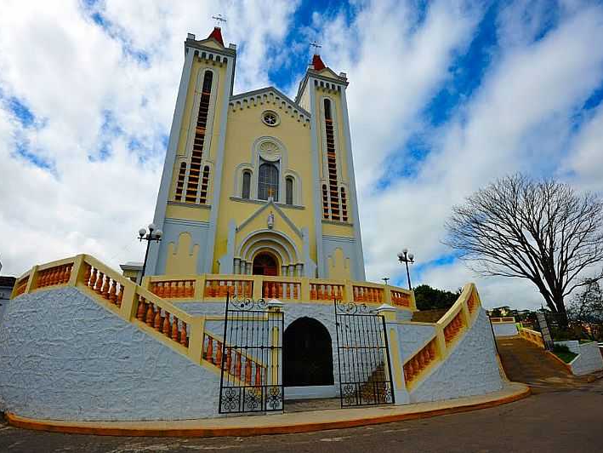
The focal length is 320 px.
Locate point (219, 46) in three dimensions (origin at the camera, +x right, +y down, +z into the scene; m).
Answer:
(-4.98, -10.92, 19.45)

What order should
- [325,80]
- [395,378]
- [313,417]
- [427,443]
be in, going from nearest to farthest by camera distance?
[427,443] < [313,417] < [395,378] < [325,80]

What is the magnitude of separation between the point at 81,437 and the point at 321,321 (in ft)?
17.2

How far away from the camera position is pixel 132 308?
6.14 metres

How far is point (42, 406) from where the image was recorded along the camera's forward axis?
5694mm

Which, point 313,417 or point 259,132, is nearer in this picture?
point 313,417

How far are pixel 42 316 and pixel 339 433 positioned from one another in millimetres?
6274

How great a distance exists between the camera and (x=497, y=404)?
7.17 m

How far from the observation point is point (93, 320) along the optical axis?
607 centimetres

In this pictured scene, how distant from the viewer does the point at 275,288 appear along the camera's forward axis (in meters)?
8.55

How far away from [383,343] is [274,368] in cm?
281

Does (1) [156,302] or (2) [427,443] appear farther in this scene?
(1) [156,302]

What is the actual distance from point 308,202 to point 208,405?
12.8m

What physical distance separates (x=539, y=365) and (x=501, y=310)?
81.7 ft

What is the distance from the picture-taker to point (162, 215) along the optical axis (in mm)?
14270

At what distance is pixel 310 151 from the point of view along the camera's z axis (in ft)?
62.3

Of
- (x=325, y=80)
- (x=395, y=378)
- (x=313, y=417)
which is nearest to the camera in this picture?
(x=313, y=417)

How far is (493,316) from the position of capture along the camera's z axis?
88.5ft

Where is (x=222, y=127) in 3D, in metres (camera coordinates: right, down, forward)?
(-4.23, -5.29, 17.08)

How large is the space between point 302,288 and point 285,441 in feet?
14.1

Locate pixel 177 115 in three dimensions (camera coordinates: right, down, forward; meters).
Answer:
(-6.48, -5.79, 16.64)

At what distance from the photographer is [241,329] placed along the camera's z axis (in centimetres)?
720

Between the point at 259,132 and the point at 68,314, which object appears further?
the point at 259,132
